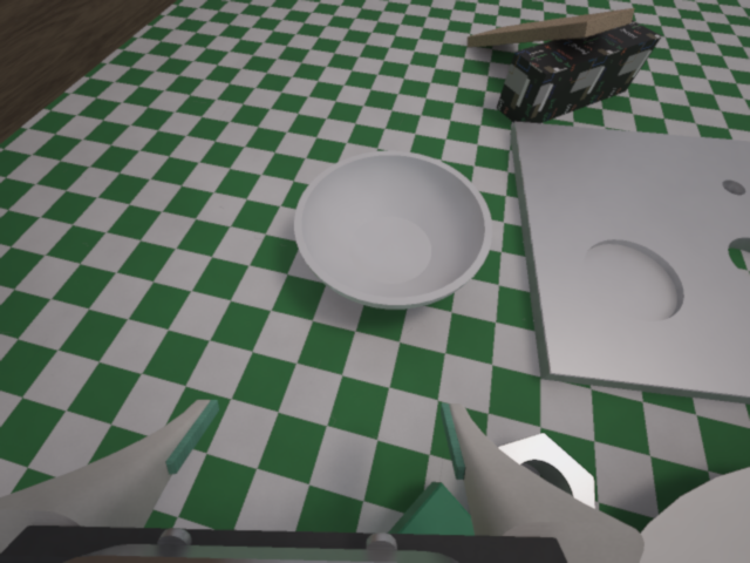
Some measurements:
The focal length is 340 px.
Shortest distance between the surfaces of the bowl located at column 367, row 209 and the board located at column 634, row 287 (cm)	3
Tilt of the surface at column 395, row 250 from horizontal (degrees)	0
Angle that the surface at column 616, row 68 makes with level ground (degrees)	90
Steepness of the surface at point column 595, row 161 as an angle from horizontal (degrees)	0
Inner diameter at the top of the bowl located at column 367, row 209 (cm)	10
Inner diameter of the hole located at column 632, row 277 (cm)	5
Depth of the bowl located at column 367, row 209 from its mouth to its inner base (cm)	3
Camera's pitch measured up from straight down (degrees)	30
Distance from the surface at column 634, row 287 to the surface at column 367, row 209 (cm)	16
